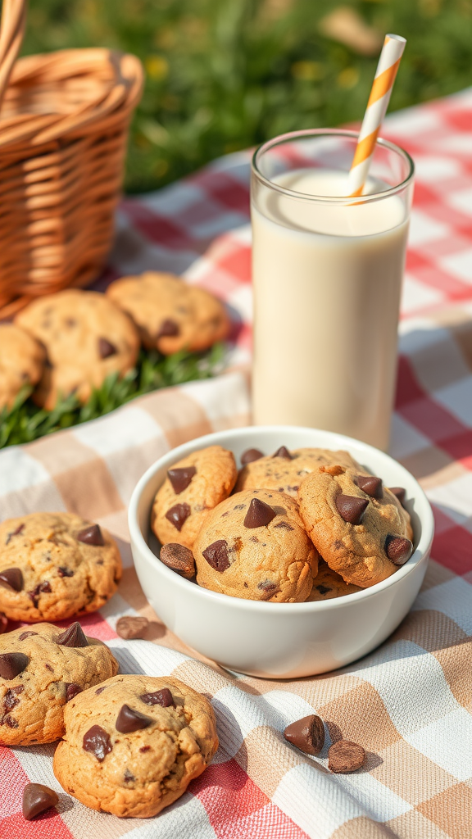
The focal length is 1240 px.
(1) Give the range difference of the orange and white straw located at 374,112 relative to the white ceramic bowl located at 279,622.
Solution: by 3.1 in
(2) Tell me: the glass of milk located at 327,283 or the chocolate chip cookie located at 134,744, which is nearer the camera?
Solution: The chocolate chip cookie, I think.
(3) Depth of the cookie in bowl located at 256,549 from the viewer?
Solution: 19.9 in, roughly.
(4) What's the camera depth reading for the point at 124,353?
Solution: That's 27.8 in.
(5) The point at 204,469 — depth?
Solution: Around 21.9 in.
